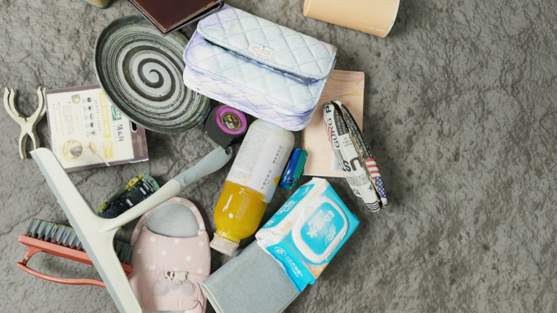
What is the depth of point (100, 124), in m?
0.63
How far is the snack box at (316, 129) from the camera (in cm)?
70.9
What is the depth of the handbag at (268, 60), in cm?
65.6
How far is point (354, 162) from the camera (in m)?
0.63
